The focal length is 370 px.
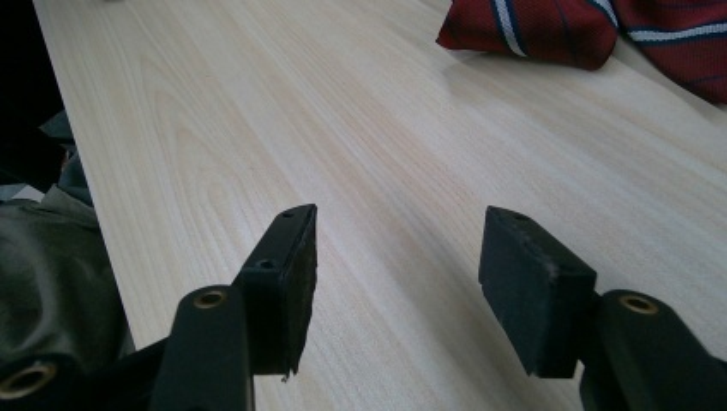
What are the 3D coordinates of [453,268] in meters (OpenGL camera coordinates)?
(0.034, -0.024, -0.140)

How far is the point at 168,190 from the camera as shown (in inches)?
8.11

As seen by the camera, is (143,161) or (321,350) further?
(143,161)

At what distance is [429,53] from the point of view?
0.583 ft

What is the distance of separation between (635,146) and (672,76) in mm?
30

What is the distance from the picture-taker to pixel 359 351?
0.142 metres

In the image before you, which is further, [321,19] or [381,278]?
[321,19]

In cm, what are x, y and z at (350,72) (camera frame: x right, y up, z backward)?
(-0.6, 6.8, -19.0)

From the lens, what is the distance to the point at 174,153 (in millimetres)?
215

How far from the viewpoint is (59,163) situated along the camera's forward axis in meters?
0.398

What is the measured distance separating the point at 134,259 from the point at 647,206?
231 mm

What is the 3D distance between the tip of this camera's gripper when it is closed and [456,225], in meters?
0.043

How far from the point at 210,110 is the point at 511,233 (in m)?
0.191

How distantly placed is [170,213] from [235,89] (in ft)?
0.258

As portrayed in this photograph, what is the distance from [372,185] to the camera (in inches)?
6.46

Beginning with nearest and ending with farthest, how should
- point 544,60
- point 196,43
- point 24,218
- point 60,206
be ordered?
point 544,60
point 196,43
point 24,218
point 60,206

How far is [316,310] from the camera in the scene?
153 millimetres

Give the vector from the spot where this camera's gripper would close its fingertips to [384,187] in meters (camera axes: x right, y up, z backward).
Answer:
(0.001, 0.014, -0.050)

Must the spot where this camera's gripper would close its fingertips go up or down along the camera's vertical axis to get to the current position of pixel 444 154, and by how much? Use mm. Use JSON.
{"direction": "up", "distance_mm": 28}

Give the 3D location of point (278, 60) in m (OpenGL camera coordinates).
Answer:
(-0.048, 0.082, -0.212)

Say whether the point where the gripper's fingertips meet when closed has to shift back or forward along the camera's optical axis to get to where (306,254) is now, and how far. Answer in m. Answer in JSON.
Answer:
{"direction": "back", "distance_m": 0.022}

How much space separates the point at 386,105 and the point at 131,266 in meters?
0.157

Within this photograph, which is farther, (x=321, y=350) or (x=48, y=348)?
(x=48, y=348)

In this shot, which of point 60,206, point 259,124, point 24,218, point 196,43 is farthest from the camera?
point 60,206

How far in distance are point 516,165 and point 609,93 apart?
0.146 ft

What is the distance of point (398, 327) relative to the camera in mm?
140

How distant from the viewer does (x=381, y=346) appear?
0.139m
